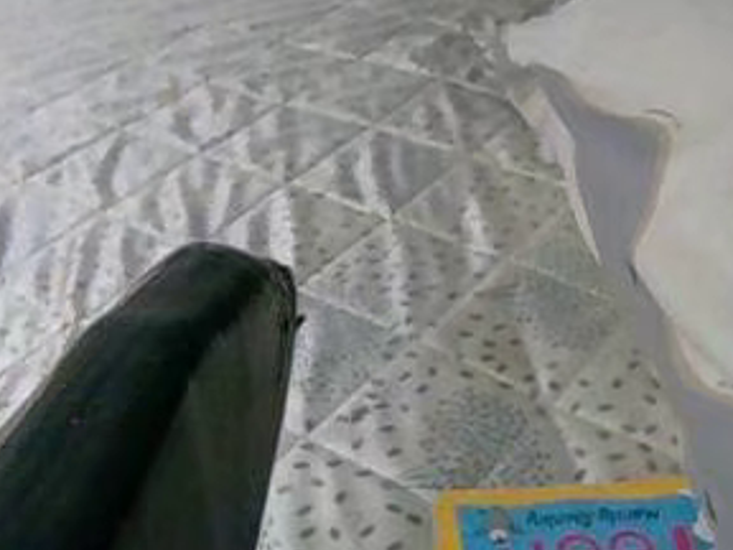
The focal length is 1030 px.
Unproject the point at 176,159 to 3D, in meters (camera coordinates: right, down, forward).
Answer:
(-0.148, -0.093, 0.853)

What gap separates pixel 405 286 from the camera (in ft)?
2.258

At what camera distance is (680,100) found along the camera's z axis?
0.559 meters

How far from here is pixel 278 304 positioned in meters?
0.099

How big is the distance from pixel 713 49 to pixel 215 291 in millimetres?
542

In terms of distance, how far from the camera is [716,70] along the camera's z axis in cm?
55.7

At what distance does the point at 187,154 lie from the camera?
85.8 centimetres

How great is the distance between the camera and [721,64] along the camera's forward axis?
55.7 centimetres

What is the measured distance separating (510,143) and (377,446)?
12.33 inches

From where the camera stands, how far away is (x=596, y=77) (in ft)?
2.081

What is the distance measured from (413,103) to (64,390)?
81.4 centimetres

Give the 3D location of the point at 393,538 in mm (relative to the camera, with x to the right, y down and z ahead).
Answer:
(15, 133, 535)

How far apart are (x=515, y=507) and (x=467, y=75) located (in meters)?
0.468

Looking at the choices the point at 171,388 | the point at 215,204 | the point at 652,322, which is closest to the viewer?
the point at 171,388

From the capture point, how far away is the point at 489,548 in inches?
20.39

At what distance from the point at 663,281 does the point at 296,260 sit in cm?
29.6

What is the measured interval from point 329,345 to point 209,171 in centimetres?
23.8

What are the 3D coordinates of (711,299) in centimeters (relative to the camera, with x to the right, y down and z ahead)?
(16.0, 1.2, 46.6)

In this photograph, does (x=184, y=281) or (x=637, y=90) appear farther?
(x=637, y=90)

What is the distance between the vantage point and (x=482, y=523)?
53.1 centimetres

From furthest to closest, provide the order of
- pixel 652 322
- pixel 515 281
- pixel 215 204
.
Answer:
pixel 215 204
pixel 515 281
pixel 652 322

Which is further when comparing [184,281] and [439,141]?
[439,141]

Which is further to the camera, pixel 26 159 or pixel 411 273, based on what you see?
pixel 26 159
